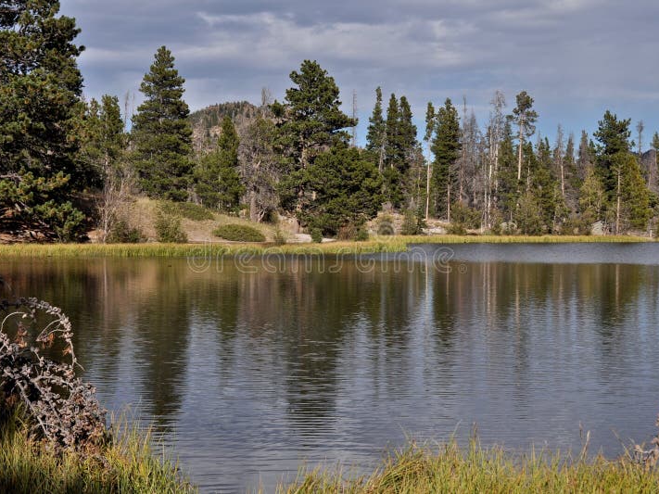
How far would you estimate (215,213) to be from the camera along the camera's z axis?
74.4m

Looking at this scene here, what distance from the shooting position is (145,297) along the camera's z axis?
29586 mm

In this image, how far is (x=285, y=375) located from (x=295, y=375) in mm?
203

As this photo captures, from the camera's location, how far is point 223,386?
14.8 metres

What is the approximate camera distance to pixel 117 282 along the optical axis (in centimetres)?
3572

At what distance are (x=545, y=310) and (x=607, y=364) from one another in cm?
999

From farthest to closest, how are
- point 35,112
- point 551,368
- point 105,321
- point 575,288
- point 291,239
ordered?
point 291,239, point 35,112, point 575,288, point 105,321, point 551,368

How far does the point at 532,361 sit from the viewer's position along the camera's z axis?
1769 centimetres

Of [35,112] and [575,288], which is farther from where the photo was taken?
[35,112]

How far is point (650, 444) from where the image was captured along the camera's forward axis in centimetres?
1113

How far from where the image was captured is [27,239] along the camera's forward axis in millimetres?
57238

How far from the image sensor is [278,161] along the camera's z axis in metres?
68.4

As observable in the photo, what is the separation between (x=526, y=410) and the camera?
13121mm

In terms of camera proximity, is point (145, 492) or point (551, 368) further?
point (551, 368)

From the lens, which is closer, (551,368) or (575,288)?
(551,368)

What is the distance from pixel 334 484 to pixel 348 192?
61.0m

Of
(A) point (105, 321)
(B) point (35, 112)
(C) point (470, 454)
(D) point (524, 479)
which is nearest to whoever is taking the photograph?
(D) point (524, 479)

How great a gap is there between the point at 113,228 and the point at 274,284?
29481 millimetres

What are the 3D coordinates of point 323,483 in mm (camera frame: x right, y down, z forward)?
(-60, 2544, 7922)

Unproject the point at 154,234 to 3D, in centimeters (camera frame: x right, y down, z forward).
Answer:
(-1548, -115, 6495)

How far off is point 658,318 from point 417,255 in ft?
116

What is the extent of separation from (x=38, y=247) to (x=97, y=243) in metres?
7.78

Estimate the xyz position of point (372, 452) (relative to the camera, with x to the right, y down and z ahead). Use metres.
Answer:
(0.62, 3.00, 10.72)
